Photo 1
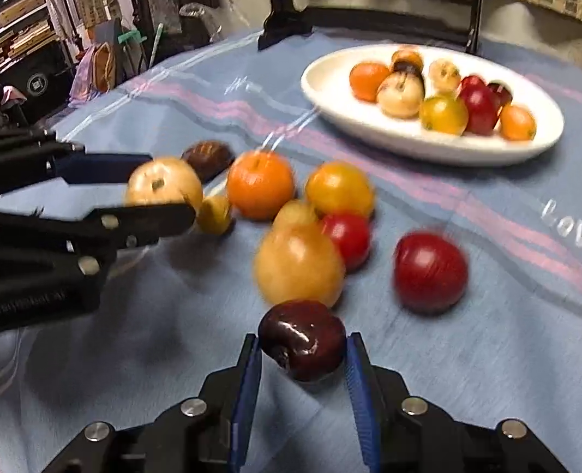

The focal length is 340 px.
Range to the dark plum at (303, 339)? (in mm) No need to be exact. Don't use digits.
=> one hundred eight millimetres
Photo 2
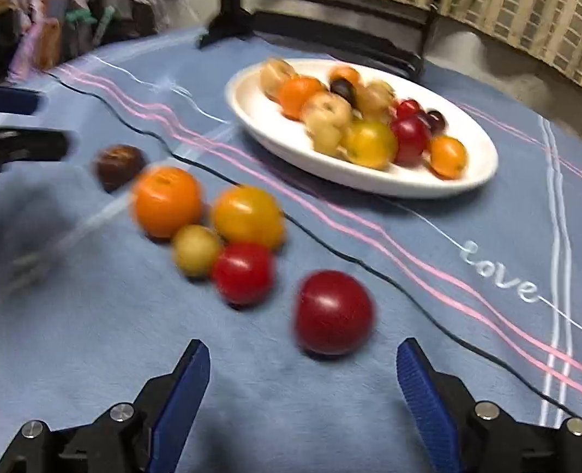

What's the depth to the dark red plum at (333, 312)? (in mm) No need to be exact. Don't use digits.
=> one hundred thirty-five millimetres
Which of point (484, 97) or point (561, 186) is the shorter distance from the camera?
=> point (561, 186)
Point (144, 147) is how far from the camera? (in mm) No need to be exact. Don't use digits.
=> two hundred fifty-four millimetres
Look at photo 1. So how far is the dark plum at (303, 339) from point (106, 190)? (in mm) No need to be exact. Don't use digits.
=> two hundred forty-three millimetres
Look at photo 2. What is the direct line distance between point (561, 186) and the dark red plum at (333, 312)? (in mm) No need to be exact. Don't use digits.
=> three hundred thirty-four millimetres
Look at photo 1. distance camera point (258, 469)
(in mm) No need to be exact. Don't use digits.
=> one hundred ten millimetres
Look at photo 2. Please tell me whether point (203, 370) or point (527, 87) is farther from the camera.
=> point (527, 87)
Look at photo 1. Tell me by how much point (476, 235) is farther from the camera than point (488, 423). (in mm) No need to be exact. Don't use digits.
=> sixty-nine millimetres
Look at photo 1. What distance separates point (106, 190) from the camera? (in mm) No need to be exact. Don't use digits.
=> two hundred sixty-five millimetres
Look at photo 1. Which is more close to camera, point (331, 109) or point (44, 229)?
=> point (44, 229)
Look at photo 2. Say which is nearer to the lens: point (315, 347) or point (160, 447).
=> point (160, 447)
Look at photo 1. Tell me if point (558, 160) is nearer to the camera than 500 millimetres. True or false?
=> true
